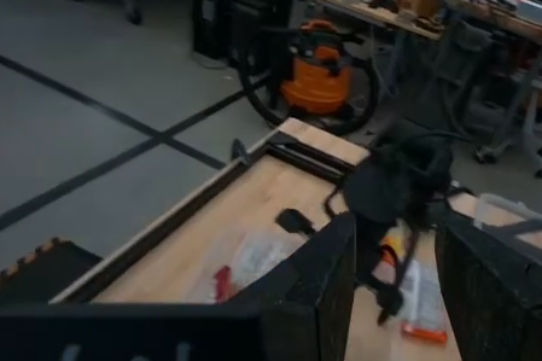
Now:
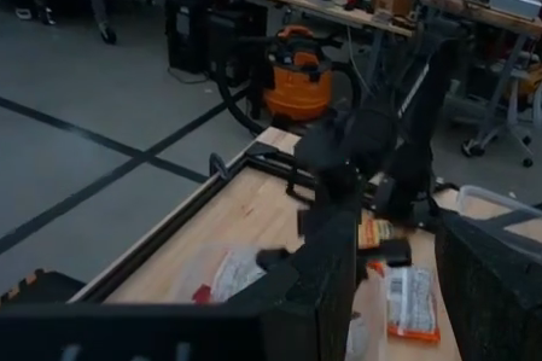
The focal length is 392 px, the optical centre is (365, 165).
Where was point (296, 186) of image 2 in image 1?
[314, 177]
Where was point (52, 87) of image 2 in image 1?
[77, 62]
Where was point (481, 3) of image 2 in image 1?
[507, 10]
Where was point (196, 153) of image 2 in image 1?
[212, 138]
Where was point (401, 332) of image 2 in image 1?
[410, 330]
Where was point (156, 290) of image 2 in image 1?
[175, 268]
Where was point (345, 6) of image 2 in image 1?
[370, 4]
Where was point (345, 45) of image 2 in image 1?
[367, 42]
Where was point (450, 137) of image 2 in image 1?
[463, 142]
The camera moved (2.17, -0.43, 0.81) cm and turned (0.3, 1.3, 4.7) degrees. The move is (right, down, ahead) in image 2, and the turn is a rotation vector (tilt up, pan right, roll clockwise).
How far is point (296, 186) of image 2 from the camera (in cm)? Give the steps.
Same point in image 1: (314, 177)
Lens distortion: small
Without the rotation = (314, 177) rotated by (-0.3, -1.3, -4.7) degrees = (306, 184)
Shift in x = 306 − 296 = 10 px
Pixels from centre = 306 − 365 = -59 px
Depth = (focal length × move right − pixels from centre × move ahead) / shift = (392 × 2.17 − (-59) × 0.81) / 10 = (850.64 − (-47.79)) / 10 = 898.43 / 10 = 89.8 cm
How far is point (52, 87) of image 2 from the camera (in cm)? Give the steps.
Same point in image 1: (77, 62)
Lens distortion: small
Without the rotation = (77, 62) rotated by (-0.3, -1.3, -4.7) degrees = (56, 87)
Shift in x = 56 − 52 = 4 px, too small to triangulate
Depth ≈ 265.0 cm
